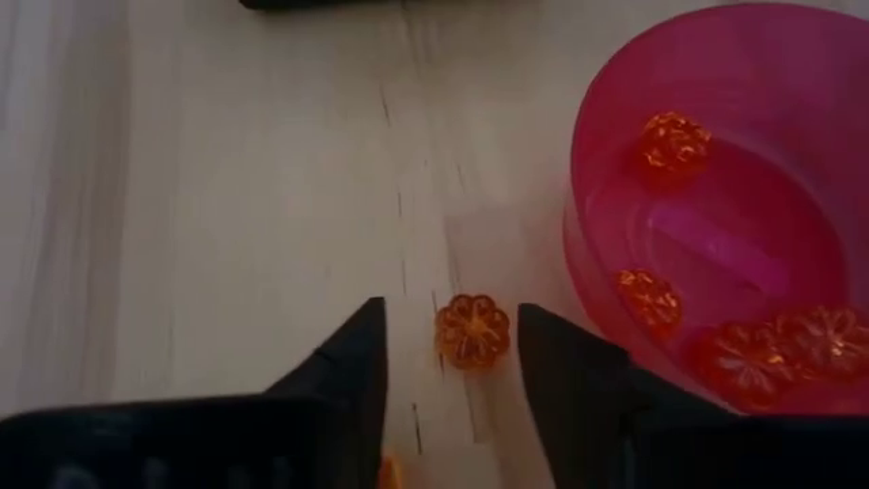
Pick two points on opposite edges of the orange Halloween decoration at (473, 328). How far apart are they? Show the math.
Physical size ≈ 2.1 cm
Edge pixels: (473, 296), (473, 368)
Size in the image = 368 − 296 = 72 px
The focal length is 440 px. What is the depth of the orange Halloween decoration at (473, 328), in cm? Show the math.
Depth = focal length × physical size / size in the image = 440 × 2.1 / 72 = 12.8 cm
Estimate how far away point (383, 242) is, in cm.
15.0
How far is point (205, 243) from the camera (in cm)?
15.0
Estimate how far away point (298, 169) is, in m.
0.160
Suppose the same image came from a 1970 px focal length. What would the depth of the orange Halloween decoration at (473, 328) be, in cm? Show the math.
Depth = focal length × physical size / size in the image = 1970 × 2.1 / 72 = 57.5 cm
